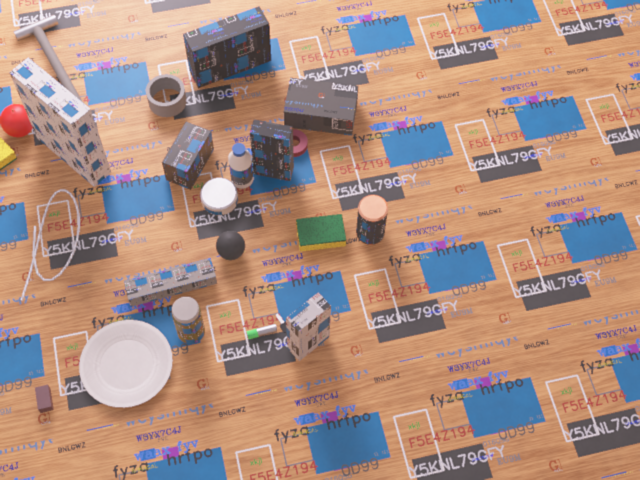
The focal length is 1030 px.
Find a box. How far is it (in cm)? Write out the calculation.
Pixel: (170, 282)
Edge pixels: (127, 293), (213, 270)
Size in the image = √((213 - 127)² + (293 - 270)²) = 89 px
Physical size ≈ 19.4 cm
Depth = focal length × physical size / size in the image = 1030 × 19.4 / 89 = 224.5 cm
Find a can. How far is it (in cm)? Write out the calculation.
Pixel: (219, 196)
Edge pixels: (201, 196), (237, 196)
Size in the image = 237 - 201 = 36 px
Physical size ≈ 8.3 cm
Depth = focal length × physical size / size in the image = 1030 × 8.3 / 36 = 237.5 cm
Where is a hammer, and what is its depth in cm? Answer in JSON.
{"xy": [48, 49], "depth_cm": 257.1}
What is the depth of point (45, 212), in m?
2.38
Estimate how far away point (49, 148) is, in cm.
246.5
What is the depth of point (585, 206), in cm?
240.8
